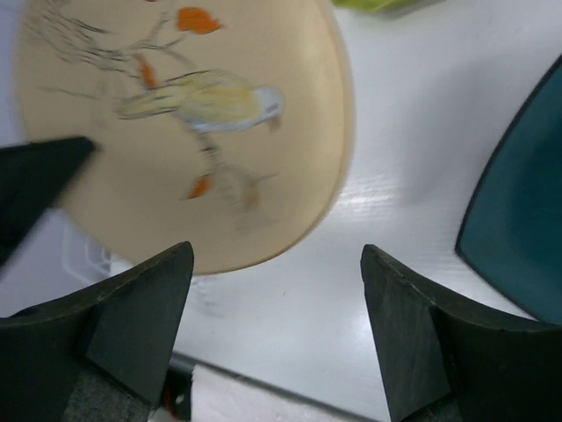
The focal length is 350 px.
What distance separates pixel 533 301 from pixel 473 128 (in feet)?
0.434

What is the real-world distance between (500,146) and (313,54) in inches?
6.02

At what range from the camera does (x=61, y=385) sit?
6.7 centimetres

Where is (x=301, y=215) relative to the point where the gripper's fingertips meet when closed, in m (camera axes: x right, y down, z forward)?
(0.013, -0.015, 0.051)

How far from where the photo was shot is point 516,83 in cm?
24.9

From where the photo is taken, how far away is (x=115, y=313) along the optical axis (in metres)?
0.086

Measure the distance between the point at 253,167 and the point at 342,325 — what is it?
213 millimetres

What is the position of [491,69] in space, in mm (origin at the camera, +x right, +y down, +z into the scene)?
(155, -107, 261)

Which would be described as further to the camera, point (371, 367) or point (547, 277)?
point (371, 367)

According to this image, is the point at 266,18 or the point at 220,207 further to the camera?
the point at 220,207

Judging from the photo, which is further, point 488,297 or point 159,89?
point 488,297

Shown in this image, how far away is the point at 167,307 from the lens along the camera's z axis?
12.2 centimetres

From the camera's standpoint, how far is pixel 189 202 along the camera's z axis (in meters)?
0.218

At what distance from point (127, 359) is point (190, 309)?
47.2cm

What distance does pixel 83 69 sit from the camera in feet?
0.662

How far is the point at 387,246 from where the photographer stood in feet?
1.034

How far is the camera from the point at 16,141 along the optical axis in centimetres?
72.9

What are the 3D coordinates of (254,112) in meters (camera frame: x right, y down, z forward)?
(-0.019, -0.055, 0.197)

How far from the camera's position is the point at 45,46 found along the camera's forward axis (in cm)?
19.2

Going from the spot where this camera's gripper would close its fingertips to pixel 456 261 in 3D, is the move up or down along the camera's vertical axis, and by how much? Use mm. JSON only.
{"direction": "down", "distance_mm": 23}

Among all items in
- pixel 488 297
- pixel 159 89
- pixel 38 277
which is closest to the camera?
pixel 159 89

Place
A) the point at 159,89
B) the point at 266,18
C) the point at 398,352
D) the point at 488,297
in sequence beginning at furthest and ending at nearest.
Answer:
the point at 488,297
the point at 159,89
the point at 266,18
the point at 398,352

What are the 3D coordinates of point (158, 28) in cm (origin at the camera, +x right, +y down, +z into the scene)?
(-7.5, -10.5, 19.8)

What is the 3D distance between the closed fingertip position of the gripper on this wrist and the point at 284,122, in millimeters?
80

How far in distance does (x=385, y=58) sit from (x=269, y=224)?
0.707 ft

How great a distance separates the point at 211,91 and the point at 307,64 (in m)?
0.059

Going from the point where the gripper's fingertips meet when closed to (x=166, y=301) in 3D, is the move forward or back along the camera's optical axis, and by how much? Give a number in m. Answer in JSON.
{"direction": "back", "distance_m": 0.029}
